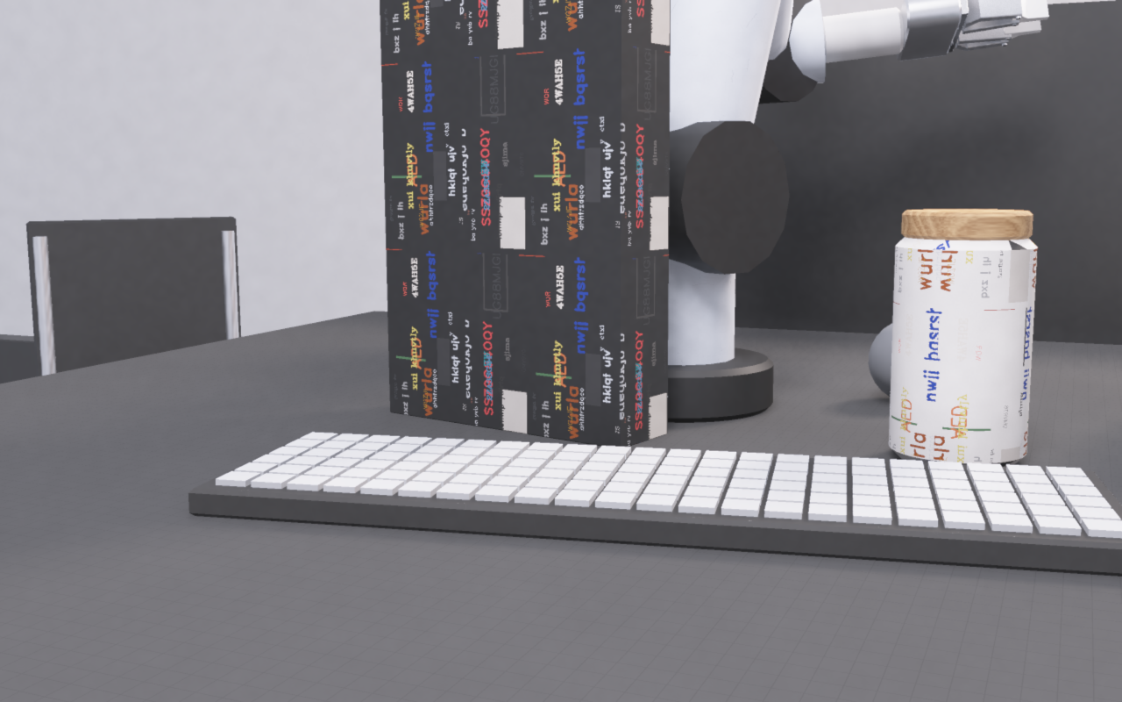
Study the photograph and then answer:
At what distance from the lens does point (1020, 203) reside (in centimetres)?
124.4

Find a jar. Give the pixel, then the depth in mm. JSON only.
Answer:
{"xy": [962, 336], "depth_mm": 651}

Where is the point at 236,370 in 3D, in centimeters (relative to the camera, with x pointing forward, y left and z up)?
(102.7, 27.7, -1.7)

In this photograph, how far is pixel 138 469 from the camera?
0.68 metres

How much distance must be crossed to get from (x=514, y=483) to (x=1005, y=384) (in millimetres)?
279

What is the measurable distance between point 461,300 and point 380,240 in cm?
375.1

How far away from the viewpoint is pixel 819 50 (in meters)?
1.09

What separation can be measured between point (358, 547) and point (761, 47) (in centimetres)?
47.0

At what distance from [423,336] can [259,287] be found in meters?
3.93

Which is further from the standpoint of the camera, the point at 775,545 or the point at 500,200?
the point at 500,200

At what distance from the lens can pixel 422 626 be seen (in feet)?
1.45

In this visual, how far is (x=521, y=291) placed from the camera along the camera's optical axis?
0.76 meters

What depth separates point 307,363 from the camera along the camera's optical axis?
3.488ft

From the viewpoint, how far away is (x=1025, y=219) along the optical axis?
25.68 inches

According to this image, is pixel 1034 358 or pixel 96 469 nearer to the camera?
pixel 96 469

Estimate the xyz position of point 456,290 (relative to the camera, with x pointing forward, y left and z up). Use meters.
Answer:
(0.789, 0.069, 0.039)

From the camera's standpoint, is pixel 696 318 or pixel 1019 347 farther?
pixel 696 318

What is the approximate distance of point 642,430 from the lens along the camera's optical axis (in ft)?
2.43
